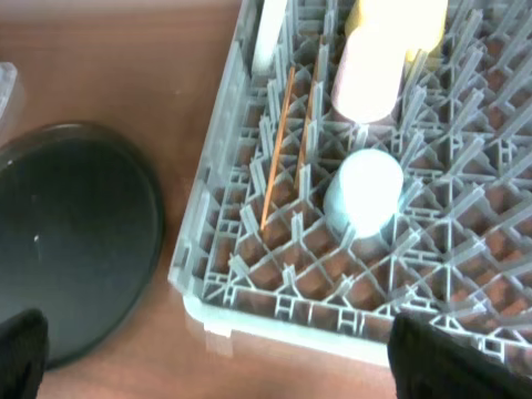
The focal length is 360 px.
* **farther from lens, the chopsticks located at (277, 144) or the blue cup located at (366, 191):** the chopsticks
* **depth to the rack located at (196, 299):** 40.6 cm
* **range to the pink cup located at (374, 72):** 36.6 cm
* **the blue cup located at (366, 191) measured width:** 7.5 cm
